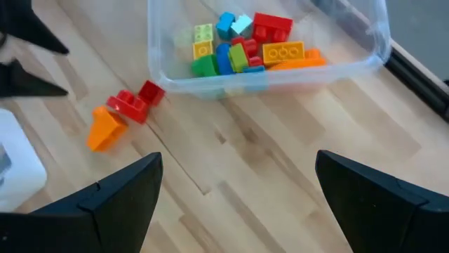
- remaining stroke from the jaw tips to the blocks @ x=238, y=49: 0.254 meters
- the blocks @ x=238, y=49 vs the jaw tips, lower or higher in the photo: higher
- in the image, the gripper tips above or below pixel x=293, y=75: below
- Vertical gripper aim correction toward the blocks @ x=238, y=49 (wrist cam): up
